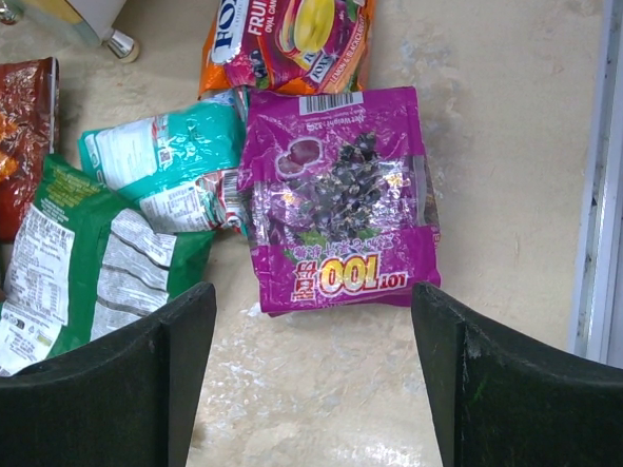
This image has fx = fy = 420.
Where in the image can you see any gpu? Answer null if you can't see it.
null

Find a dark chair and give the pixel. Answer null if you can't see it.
null

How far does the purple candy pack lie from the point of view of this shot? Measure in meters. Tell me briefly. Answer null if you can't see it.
0.300 m.

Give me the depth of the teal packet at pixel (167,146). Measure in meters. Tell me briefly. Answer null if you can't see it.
0.346 m, roughly.

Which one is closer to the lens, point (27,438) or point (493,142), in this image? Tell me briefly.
Point (27,438), I think.

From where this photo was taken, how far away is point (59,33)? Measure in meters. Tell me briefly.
Depth: 0.368 m.

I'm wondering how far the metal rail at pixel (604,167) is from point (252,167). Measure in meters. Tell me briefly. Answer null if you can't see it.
0.285 m or so.

